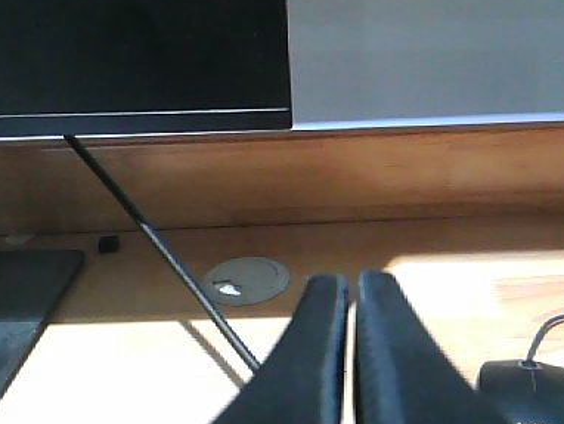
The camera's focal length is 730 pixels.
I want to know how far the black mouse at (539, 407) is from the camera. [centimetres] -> 38.1 cm
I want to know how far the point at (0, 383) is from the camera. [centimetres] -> 48.7 cm
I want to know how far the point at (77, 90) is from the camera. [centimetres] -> 43.9 cm
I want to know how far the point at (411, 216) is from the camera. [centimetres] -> 66.8 cm
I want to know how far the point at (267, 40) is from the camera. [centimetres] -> 42.2 cm
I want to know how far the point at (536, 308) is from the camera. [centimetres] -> 53.5 cm
